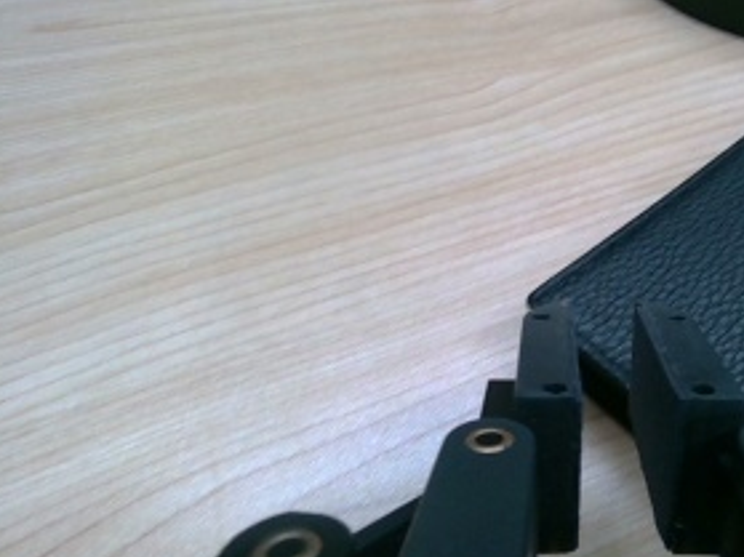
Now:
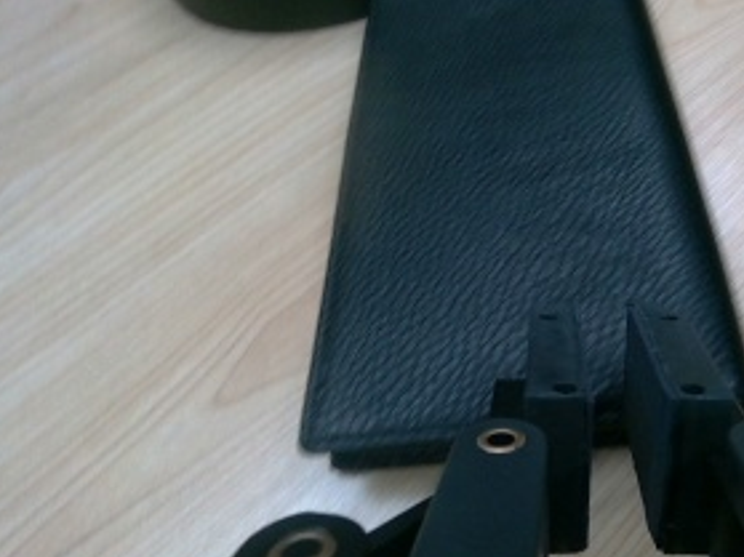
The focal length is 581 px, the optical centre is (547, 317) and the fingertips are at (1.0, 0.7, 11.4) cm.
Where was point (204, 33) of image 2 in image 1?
[668, 13]
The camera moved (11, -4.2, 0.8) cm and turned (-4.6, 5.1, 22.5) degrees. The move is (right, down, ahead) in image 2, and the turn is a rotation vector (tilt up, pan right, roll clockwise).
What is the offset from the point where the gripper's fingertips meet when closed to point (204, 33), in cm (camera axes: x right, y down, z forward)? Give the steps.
Same point in image 1: (668, 13)
Lens distortion: small
With the camera's turn undone = (668, 13) rotated by (4.6, -5.1, -22.5) degrees = (481, -61)
Disparity in x = 481 - 204 = 277 px
Pixels from centre = 481 - 547 = -66 px
Depth = (focal length × move right - pixels from centre × move ahead) / disparity = (581 × 11 - (-66) × 0.8) / 277 = (6391 - (-52.8)) / 277 = 6443.8 / 277 = 23.3 cm
Right of the camera ≈ -14.0 cm
Down from the camera ≈ -11.5 cm
Offset = (right, down, depth) - fingertips = (-14.0, -11.5, 23.3) - (1.0, 0.7, 11.4) = (-15.0, -12.2, 11.9) cm
Is that point where the fingertips would close? no
